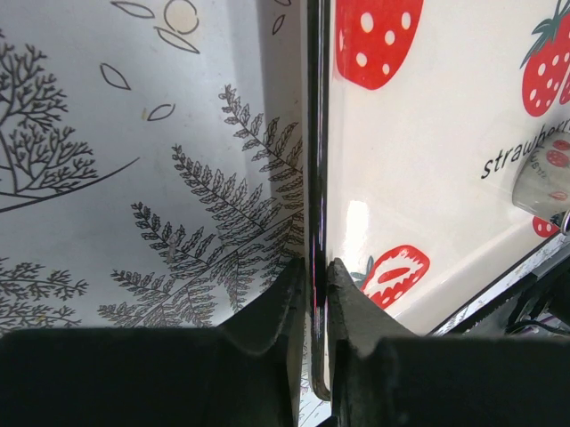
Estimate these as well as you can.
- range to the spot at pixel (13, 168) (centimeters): 8.2
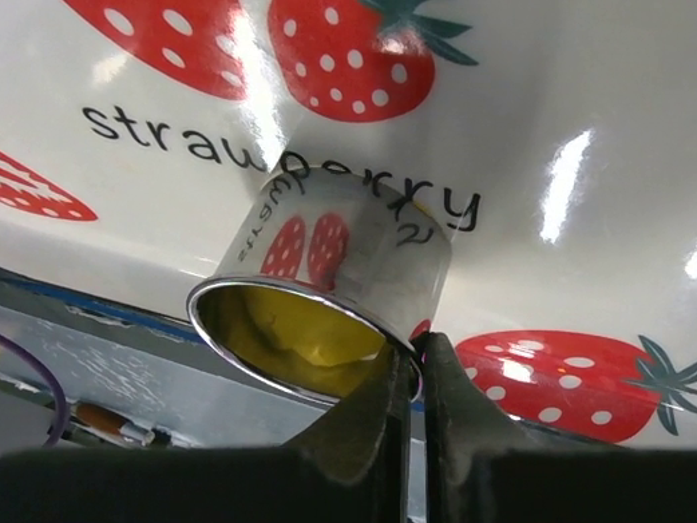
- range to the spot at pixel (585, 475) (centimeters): 3.1
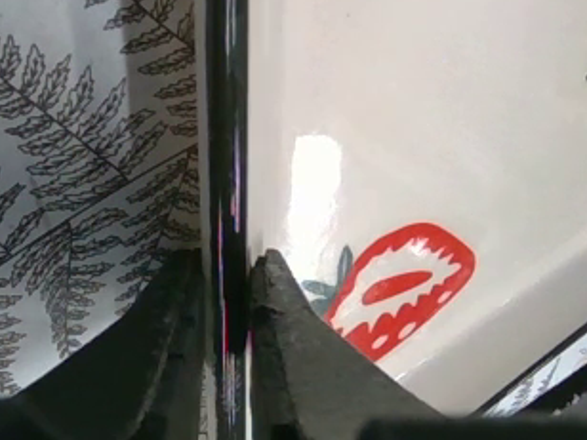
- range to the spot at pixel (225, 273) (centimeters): 13.8
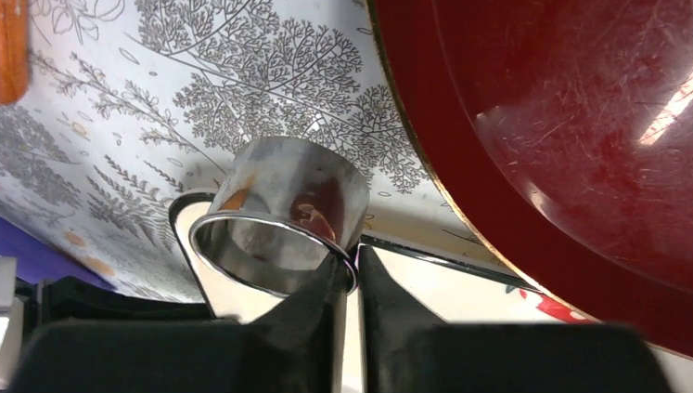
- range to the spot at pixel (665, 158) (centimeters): 12.3
